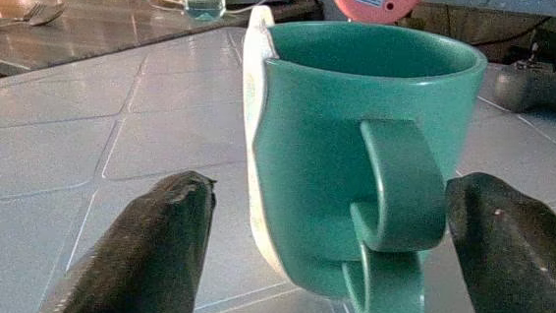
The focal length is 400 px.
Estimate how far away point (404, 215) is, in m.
0.084
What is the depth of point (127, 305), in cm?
5.9
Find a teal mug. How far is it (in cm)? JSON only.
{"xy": [359, 108], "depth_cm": 9.9}
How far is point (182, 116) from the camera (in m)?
0.311
